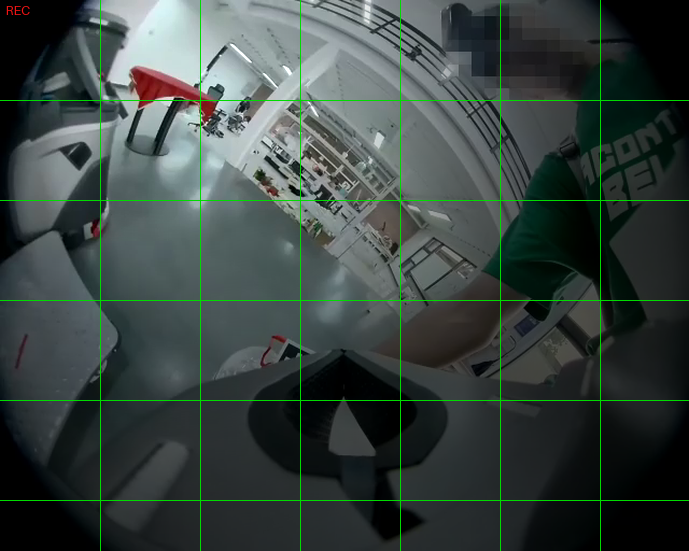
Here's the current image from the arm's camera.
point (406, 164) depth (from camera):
3.7 m
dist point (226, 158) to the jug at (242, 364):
3.0 m
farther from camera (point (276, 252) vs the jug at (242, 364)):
Point (276, 252)
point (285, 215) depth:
2.3 m
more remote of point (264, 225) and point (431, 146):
Point (431, 146)
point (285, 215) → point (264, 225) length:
0.7 m
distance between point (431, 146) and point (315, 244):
2.8 m
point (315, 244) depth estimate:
2.5 m
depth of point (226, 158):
1.9 m
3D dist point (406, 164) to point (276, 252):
4.2 m
